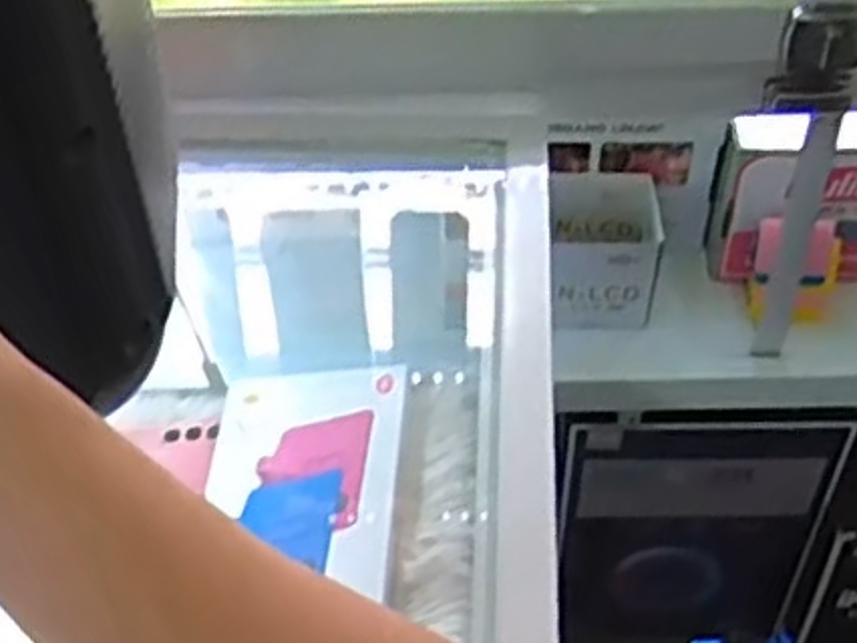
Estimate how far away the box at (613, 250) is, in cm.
98.6
